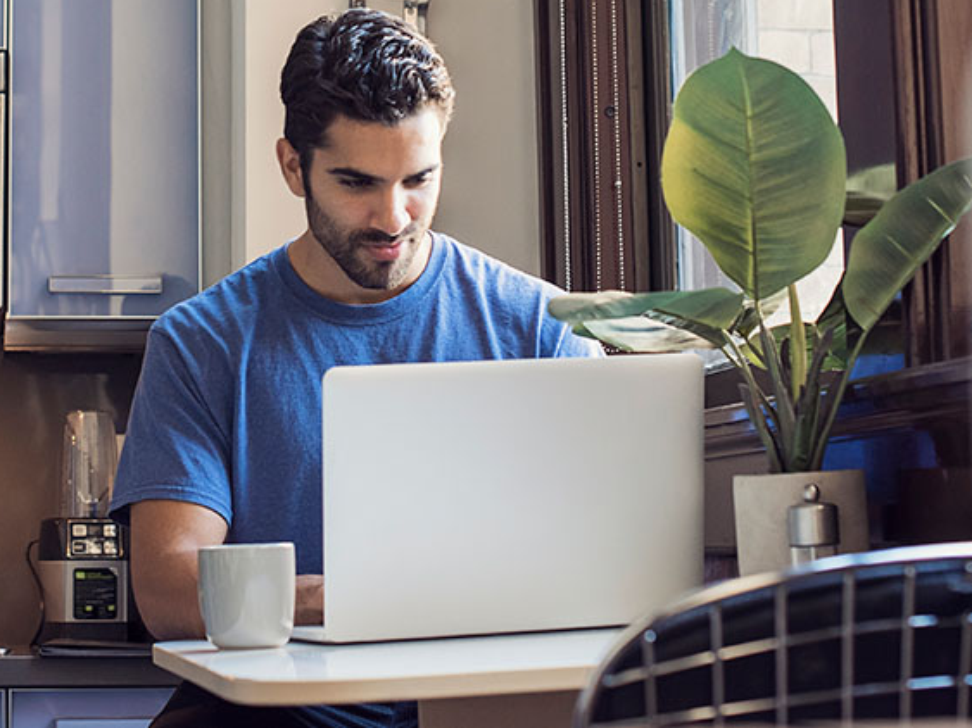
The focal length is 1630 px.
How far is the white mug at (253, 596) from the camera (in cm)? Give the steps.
Edge pixels: (247, 543), (247, 649)
Real size ~ 8.0 cm
Size in pixels = 649 - 543 = 106 px
Depth = focal length * real size / size in pixels = 1630 * 8.0 / 106 = 123.0 cm
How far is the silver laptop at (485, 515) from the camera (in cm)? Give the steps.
Edge pixels: (322, 497), (704, 497)
Real size ~ 28.9 cm
Size in pixels = 704 - 322 = 382 px
Depth = focal length * real size / size in pixels = 1630 * 28.9 / 382 = 123.3 cm
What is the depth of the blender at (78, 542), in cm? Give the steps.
Edge pixels: (71, 411), (89, 646)
Real size ~ 35.0 cm
Size in pixels = sqrt((89 - 71)**2 + (646 - 411)**2) = 236 px
Depth = focal length * real size / size in pixels = 1630 * 35.0 / 236 = 241.7 cm
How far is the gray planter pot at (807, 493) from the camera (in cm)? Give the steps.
Edge pixels: (734, 523), (868, 523)
Real size ~ 10.1 cm
Size in pixels = 868 - 734 = 134 px
Depth = focal length * real size / size in pixels = 1630 * 10.1 / 134 = 122.9 cm
